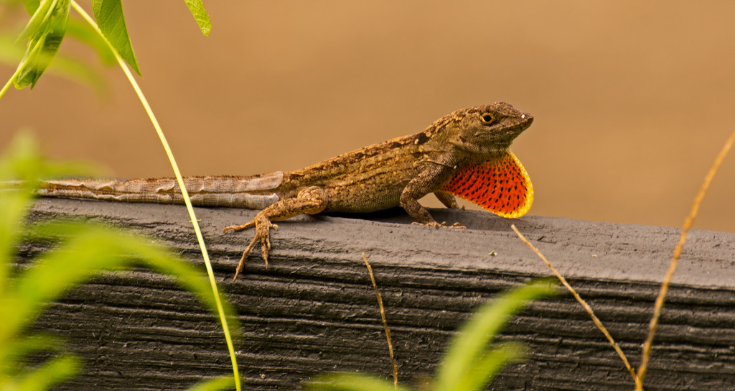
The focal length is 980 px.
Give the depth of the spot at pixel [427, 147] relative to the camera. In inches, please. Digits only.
9.2
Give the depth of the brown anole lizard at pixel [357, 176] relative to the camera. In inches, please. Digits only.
9.1
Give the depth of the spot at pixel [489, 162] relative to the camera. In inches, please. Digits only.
9.2
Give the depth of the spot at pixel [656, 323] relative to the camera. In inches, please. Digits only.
7.1
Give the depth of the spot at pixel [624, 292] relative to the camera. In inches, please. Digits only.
7.2
